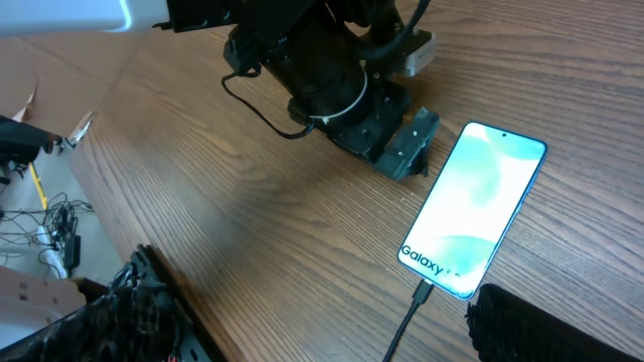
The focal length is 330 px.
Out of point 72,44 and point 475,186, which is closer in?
Point 475,186 is closer to the camera.

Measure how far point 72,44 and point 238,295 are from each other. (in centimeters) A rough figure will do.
Roughly 65 cm in a straight line.

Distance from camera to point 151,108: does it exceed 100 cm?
no

